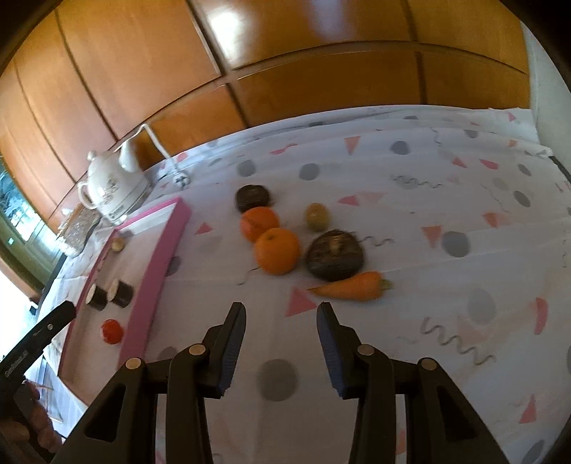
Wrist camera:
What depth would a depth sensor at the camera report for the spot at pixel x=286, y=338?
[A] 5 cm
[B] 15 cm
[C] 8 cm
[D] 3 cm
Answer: B
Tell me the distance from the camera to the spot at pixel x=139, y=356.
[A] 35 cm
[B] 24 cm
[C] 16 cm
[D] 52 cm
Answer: C
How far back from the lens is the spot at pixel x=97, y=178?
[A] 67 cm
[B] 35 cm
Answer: B
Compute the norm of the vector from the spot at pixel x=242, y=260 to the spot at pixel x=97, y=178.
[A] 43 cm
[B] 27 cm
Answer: A
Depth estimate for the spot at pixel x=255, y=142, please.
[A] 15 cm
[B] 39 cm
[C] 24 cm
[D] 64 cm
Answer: B
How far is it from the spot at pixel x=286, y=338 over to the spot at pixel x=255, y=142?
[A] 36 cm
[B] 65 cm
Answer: A
